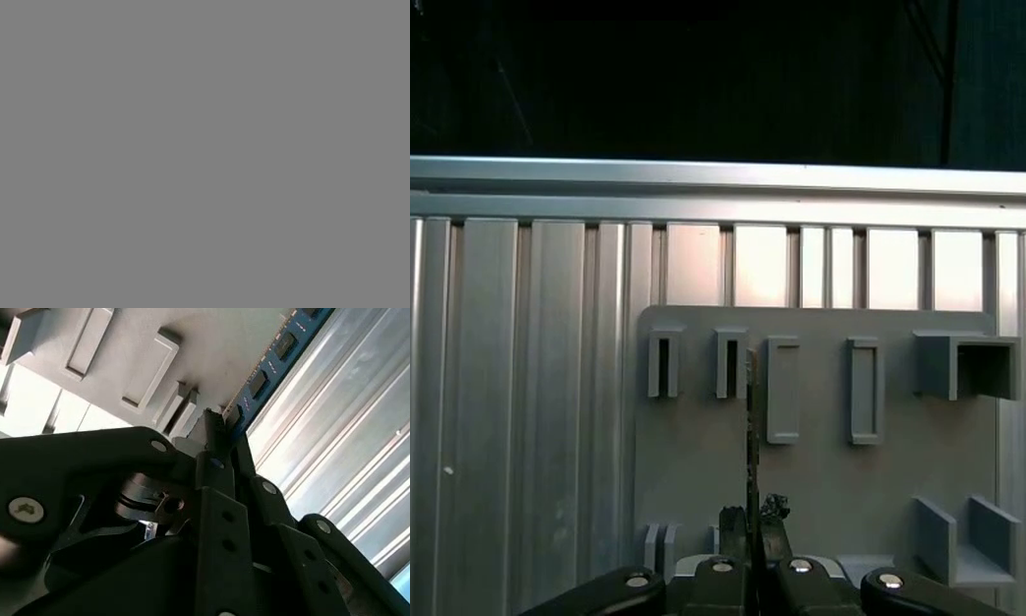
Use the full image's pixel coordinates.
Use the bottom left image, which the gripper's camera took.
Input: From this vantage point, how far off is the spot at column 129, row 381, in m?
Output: About 0.277 meters.
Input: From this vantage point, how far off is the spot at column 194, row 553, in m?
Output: About 0.084 meters.
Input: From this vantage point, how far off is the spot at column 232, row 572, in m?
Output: About 0.079 meters.
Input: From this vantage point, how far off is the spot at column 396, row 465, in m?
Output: About 0.319 meters.
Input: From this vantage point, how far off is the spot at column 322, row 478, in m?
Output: About 0.327 meters.
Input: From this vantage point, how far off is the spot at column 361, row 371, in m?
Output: About 0.280 meters.
